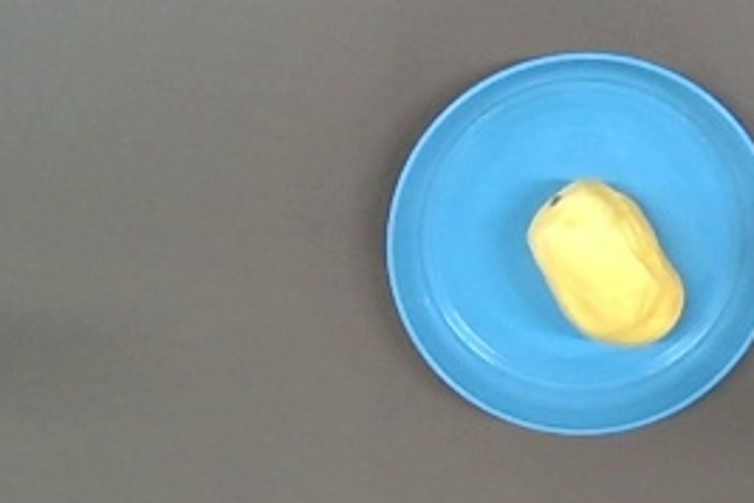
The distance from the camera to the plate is 22.2 inches.
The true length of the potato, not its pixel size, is 3.4 inches.
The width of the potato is 2.3 inches.
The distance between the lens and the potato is 20.5 inches.
